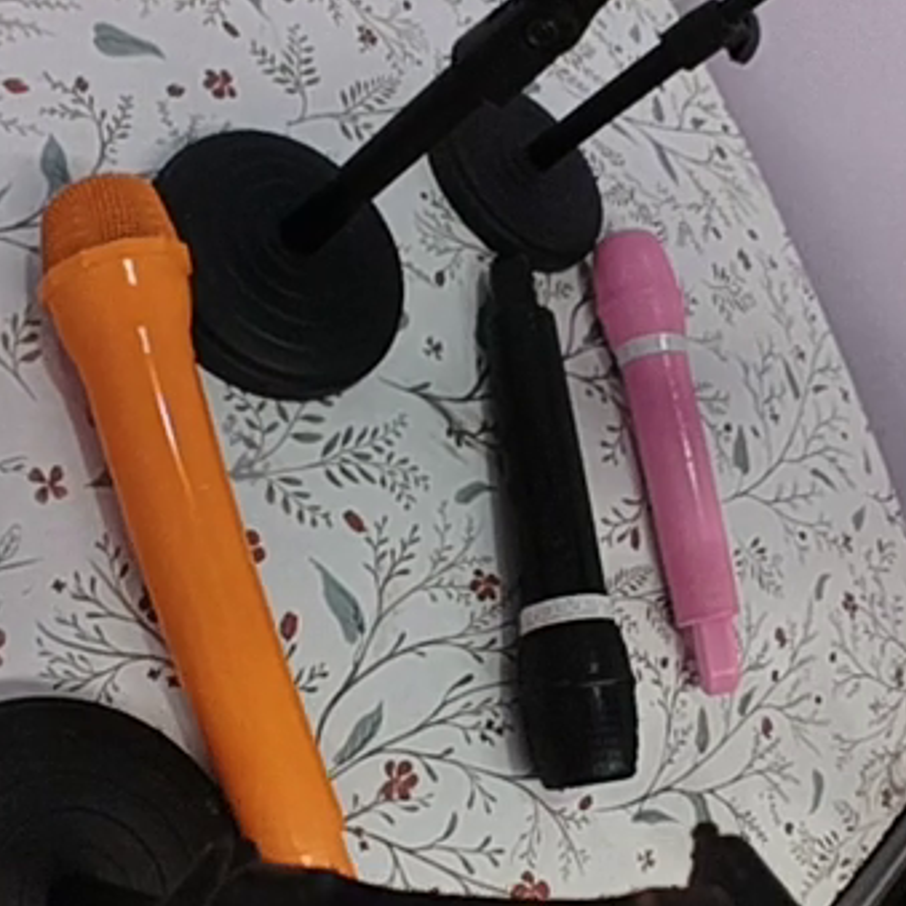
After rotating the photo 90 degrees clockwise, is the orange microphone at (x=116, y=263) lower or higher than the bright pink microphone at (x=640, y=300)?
Higher.
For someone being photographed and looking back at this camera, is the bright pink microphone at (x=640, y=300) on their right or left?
Left.
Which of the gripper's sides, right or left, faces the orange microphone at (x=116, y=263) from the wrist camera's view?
Left.
